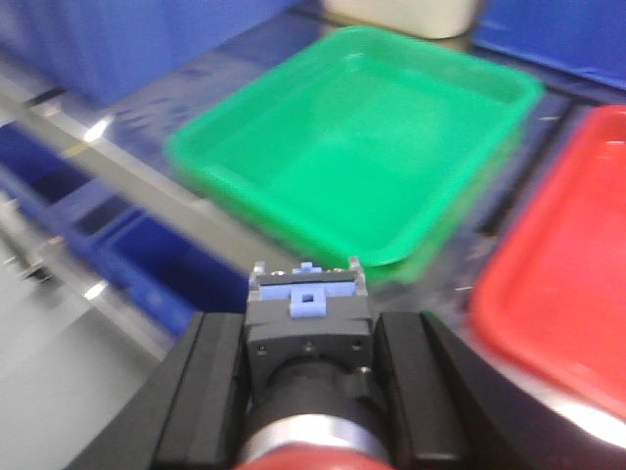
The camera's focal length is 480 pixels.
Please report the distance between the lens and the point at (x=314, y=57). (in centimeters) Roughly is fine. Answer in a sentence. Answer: The point at (x=314, y=57) has a depth from the camera of 57 centimeters.
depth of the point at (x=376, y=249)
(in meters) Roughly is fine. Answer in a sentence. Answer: The point at (x=376, y=249) lies at roughly 0.39 meters from the camera.
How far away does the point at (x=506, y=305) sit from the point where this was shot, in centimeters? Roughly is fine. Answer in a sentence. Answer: Relative to the camera, the point at (x=506, y=305) sits at a depth of 34 centimeters.
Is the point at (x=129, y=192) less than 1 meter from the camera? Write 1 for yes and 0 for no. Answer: 1
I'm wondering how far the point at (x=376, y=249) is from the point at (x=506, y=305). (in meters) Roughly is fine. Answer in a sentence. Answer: Going straight from the point at (x=506, y=305) to the point at (x=376, y=249) covers 0.10 meters.
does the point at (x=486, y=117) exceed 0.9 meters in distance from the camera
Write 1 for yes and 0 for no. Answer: 0
